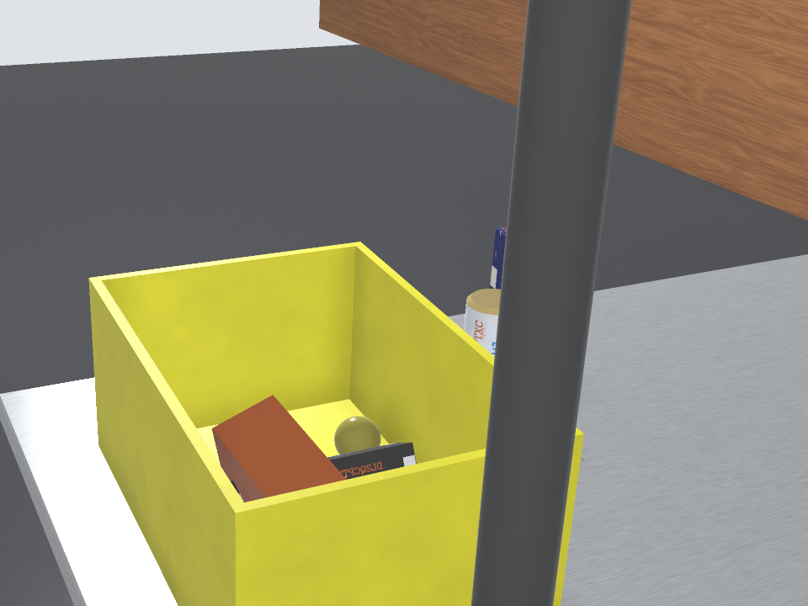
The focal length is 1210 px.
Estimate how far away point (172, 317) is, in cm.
109.8
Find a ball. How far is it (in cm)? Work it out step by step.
Pixel: (356, 435)
Opposite edges: (334, 438), (377, 428)
Span in the image = sqrt((377 - 334)^2 + (438 - 428)^2) = 44 px
Actual span: about 4.0 cm
Distance = focal length * actual span / span in the image = 1210 * 4.0 / 44 = 110.0 cm
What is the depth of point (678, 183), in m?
4.349
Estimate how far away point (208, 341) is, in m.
1.125
